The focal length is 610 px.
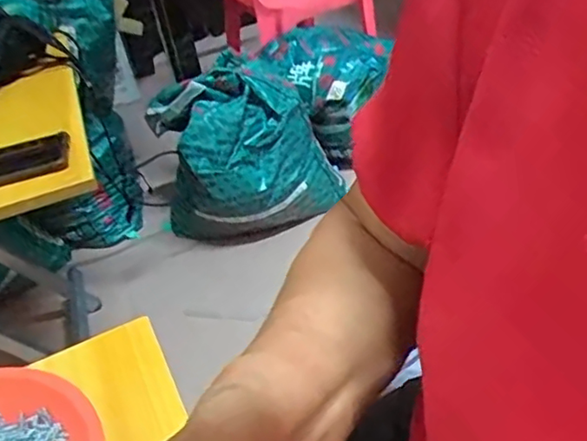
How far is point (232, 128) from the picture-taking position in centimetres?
111.5

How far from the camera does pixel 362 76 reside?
1.266 metres

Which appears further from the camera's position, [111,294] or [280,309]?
[111,294]

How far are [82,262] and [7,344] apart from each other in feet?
1.189

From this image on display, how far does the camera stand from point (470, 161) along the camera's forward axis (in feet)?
0.700

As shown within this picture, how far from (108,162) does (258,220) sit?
0.991 ft

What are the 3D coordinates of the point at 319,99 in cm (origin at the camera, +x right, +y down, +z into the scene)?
(5.3, -24.2, 122.9)

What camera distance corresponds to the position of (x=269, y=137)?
1150 mm

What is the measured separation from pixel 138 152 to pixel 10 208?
76.2 centimetres

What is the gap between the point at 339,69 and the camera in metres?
1.251

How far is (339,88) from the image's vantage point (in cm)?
125.1

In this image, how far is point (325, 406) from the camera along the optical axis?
0.803 feet

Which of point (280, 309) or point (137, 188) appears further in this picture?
point (137, 188)

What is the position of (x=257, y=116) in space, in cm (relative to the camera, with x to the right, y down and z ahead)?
(-6.6, -19.1, 112.9)

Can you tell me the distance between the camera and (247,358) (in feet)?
0.777

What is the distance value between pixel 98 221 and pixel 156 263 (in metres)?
0.167

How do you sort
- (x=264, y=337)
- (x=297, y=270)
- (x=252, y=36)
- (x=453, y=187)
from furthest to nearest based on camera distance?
(x=252, y=36)
(x=297, y=270)
(x=264, y=337)
(x=453, y=187)

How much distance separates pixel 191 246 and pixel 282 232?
0.192 meters

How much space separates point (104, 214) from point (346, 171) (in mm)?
526

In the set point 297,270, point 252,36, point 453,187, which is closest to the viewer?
point 453,187

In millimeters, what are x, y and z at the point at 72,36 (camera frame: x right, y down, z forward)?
(-331, -275, 919)

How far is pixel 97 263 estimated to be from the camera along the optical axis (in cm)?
121.4

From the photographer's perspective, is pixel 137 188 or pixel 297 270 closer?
pixel 297 270
